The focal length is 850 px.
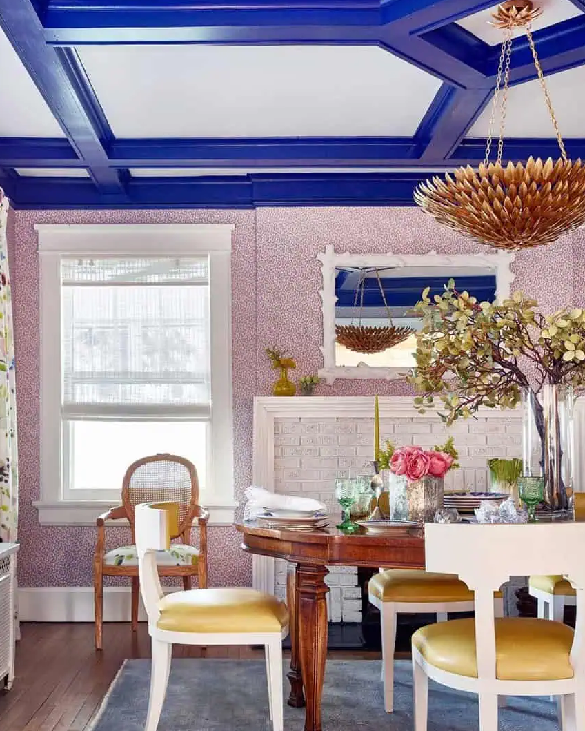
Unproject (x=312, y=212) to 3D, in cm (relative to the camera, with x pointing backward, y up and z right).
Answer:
(-523, 94, 12)

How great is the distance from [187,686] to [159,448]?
1827 millimetres

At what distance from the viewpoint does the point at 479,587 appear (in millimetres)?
2297

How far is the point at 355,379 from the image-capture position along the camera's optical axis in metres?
5.16

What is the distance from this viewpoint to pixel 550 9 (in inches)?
121

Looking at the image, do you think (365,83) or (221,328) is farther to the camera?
(221,328)

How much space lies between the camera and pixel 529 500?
2678mm

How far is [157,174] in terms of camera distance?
16.7ft

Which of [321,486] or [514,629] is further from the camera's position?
[321,486]

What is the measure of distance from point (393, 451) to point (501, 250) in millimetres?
2551

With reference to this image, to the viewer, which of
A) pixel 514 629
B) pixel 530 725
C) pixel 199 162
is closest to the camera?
pixel 514 629

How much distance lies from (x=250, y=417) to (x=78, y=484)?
3.75 feet

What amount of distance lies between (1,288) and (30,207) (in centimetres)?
86

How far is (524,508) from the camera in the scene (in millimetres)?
2719

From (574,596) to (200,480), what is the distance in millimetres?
2482

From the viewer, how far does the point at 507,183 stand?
9.11 feet

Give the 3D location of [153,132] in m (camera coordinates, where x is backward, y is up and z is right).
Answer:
(-4.38, 1.21, -0.72)

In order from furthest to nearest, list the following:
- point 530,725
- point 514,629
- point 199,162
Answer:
point 199,162, point 530,725, point 514,629

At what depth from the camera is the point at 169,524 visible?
2.85 meters

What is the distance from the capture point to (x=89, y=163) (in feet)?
15.0

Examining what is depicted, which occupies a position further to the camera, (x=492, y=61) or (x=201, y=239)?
(x=201, y=239)

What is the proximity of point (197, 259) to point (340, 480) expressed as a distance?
269 cm

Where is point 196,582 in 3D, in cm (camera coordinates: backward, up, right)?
(-504, -129, -57)
